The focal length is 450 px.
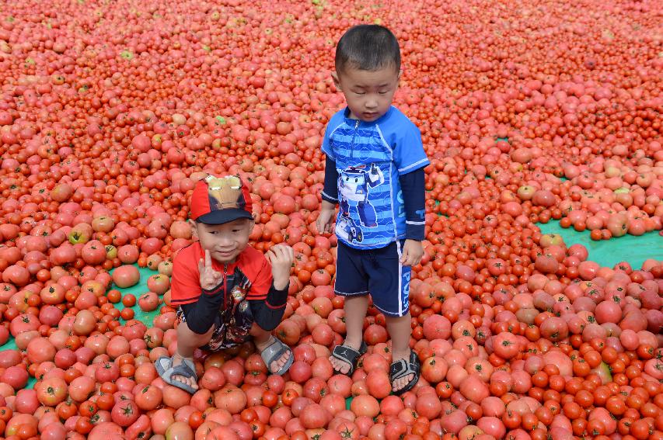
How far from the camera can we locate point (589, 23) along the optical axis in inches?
380

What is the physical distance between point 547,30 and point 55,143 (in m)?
9.33

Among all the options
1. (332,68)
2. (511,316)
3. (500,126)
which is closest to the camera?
(511,316)

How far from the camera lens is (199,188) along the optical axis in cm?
267

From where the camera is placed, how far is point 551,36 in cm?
913

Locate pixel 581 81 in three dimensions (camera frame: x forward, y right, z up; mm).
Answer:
(7523, 4227, 2350)

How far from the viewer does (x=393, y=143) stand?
2.66m

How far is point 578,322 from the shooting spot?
364 cm

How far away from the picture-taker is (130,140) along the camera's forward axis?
246 inches

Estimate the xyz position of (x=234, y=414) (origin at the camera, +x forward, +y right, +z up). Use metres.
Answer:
(3.11, -0.68, -1.36)

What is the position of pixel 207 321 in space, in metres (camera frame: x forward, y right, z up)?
(2.76, -0.77, -0.63)

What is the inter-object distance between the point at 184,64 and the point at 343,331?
6359mm

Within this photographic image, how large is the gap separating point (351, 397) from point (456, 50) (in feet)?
24.3

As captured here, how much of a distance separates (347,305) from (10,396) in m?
2.54

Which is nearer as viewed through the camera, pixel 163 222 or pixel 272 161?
pixel 163 222

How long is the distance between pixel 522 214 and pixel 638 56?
543cm

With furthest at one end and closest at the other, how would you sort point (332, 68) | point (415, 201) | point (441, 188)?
point (332, 68)
point (441, 188)
point (415, 201)

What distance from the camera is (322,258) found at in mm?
4547

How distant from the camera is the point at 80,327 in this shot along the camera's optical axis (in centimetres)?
374

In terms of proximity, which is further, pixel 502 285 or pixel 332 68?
pixel 332 68

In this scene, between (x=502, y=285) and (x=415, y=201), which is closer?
(x=415, y=201)

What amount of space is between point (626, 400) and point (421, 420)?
1.45 metres

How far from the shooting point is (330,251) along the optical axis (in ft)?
15.8
